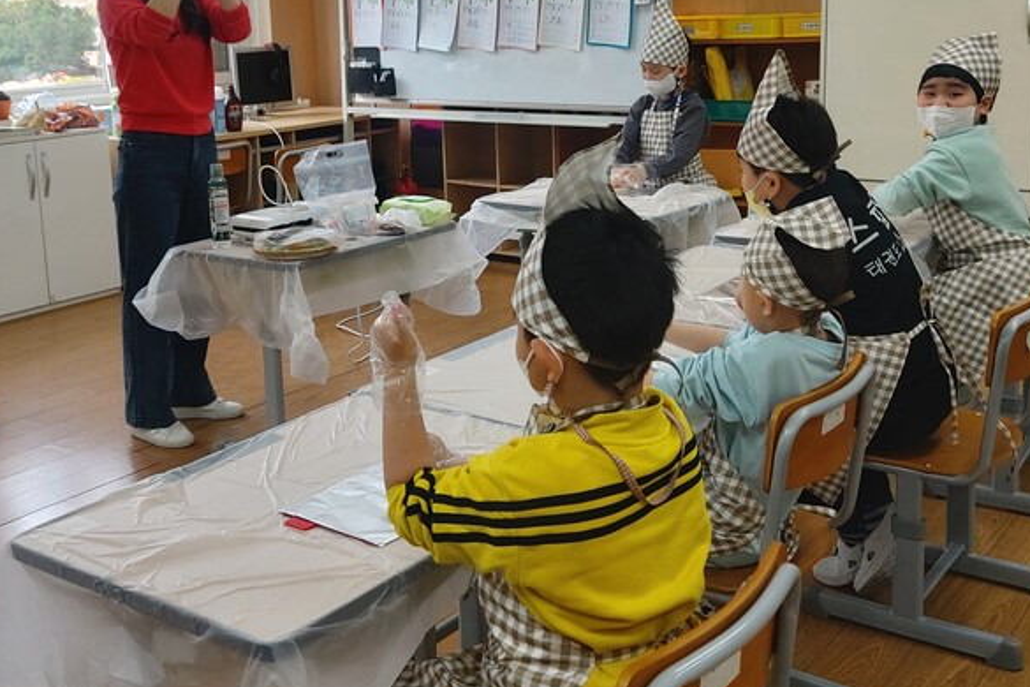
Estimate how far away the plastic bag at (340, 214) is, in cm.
353.4
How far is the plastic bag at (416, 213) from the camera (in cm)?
379.7
